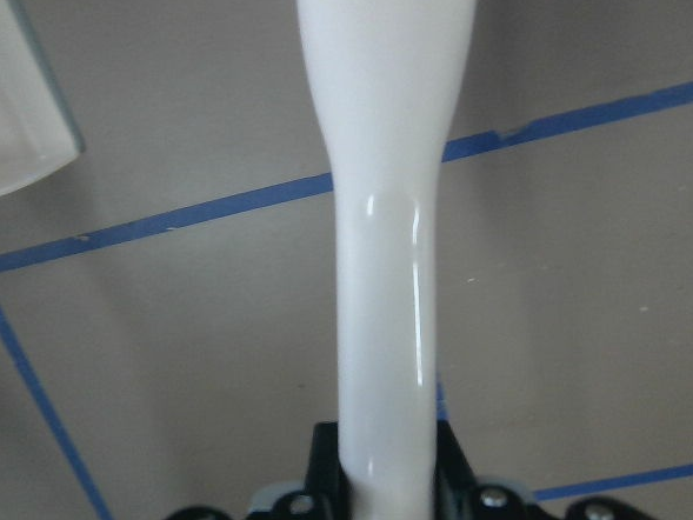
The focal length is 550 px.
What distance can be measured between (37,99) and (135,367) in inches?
6.26

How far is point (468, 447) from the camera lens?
34.6 centimetres

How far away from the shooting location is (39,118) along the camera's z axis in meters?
0.271

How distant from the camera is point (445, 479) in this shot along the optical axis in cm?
12.7

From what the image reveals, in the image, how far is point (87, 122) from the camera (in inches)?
10.66

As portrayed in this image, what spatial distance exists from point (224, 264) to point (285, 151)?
72 mm

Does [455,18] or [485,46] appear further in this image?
[485,46]

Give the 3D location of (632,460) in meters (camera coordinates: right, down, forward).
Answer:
(0.181, 0.127, 0.347)

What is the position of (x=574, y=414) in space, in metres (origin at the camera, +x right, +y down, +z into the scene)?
(0.139, 0.094, 0.334)

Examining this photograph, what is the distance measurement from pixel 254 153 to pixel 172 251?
0.238ft

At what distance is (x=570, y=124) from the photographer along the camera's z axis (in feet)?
0.872

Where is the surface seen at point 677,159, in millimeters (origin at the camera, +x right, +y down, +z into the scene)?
(164, -50, 271)

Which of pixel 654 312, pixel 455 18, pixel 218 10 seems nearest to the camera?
pixel 455 18

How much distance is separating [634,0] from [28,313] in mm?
353

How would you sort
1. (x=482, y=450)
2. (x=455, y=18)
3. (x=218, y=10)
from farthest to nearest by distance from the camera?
(x=482, y=450), (x=218, y=10), (x=455, y=18)

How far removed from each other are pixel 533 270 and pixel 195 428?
8.94 inches

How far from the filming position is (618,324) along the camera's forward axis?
0.309m

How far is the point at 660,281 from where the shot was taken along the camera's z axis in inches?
11.72

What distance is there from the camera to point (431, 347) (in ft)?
0.420

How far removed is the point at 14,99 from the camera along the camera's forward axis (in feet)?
0.877

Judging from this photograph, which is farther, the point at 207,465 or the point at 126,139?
the point at 207,465

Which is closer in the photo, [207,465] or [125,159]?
[125,159]

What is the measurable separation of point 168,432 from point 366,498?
0.257 meters
